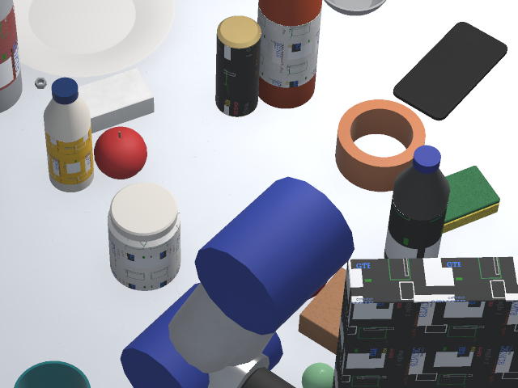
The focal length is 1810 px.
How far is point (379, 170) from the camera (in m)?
2.15
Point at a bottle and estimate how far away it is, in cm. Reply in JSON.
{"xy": [418, 208], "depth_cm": 200.1}
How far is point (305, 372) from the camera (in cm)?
198.3
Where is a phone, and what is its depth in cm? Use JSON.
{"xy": [450, 70], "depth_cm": 229.4}
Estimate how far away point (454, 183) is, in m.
2.16
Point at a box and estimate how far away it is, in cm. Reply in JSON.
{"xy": [116, 99], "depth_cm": 221.8}
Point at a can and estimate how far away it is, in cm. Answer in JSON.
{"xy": [237, 65], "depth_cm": 216.6}
